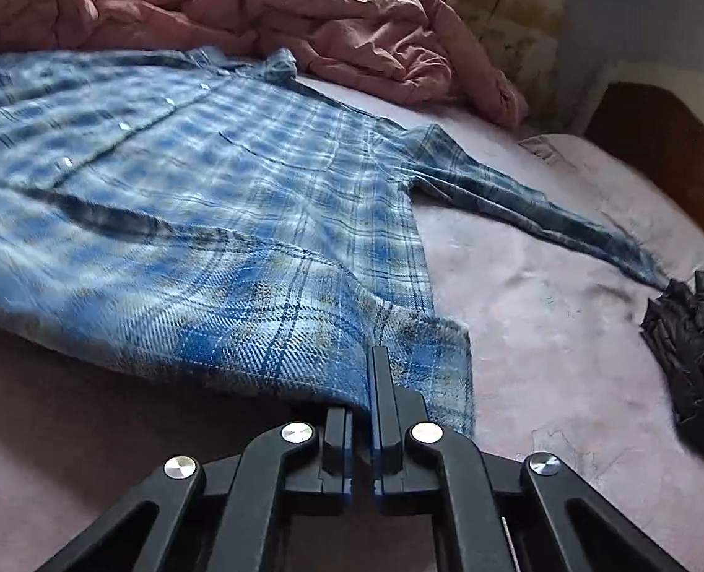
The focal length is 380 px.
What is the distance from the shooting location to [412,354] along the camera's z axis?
0.521ft

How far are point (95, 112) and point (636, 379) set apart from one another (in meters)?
0.584

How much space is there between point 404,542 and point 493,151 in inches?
28.08

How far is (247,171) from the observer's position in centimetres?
31.1

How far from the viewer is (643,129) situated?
945mm

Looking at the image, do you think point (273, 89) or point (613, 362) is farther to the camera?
point (273, 89)

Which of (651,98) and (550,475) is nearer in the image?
(550,475)

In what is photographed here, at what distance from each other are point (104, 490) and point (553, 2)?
1463mm

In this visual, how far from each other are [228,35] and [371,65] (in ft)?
1.027

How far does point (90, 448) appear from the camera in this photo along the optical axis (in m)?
0.112

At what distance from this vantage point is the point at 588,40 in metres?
1.112

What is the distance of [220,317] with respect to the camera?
4.93 inches

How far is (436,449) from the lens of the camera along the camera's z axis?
0.245 feet

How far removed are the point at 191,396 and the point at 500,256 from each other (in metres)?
0.299

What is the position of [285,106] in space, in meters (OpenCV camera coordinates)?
(-0.098, -0.257, 0.502)

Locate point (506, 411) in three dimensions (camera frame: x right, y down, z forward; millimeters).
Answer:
(83, 70, 189)

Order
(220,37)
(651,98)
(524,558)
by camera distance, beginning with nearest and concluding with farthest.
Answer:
1. (524,558)
2. (220,37)
3. (651,98)

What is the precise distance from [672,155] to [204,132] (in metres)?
1.262

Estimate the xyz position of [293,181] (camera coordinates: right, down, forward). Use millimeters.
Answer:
(-51, -89, 318)

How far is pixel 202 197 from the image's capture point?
257mm

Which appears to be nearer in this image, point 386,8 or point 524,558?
point 524,558

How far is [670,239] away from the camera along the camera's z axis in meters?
0.516

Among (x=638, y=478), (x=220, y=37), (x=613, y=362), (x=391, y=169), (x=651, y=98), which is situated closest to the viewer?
(x=638, y=478)
